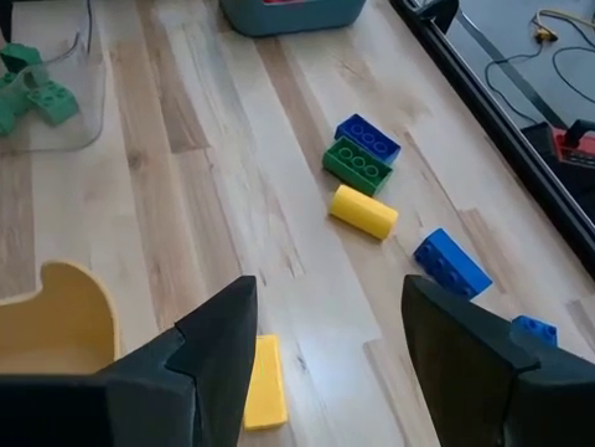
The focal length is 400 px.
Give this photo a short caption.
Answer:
Gripper over colourful toy blocks on wood
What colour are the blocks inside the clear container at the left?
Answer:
Green
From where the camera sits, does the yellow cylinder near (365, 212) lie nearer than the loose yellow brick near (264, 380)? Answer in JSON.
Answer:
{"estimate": false}
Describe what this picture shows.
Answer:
A black two-fingered gripper is above a light wooden surface with scattered blue, green and yellow toy pieces, and containers around the edges.
